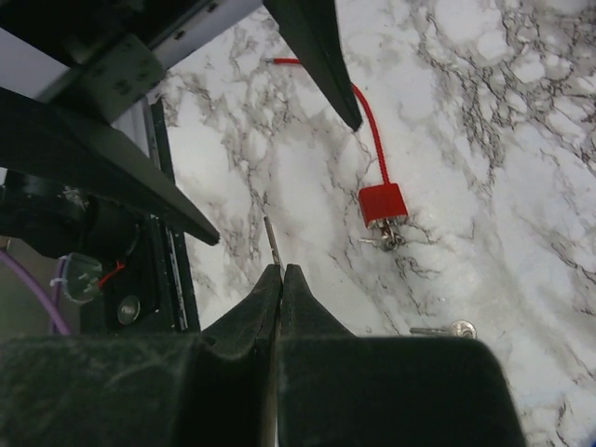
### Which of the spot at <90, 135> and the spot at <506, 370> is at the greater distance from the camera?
The spot at <506, 370> is the farther one.

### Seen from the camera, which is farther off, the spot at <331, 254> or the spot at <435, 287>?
The spot at <331, 254> is more distant.

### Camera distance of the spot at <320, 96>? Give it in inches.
15.3 inches, roughly.

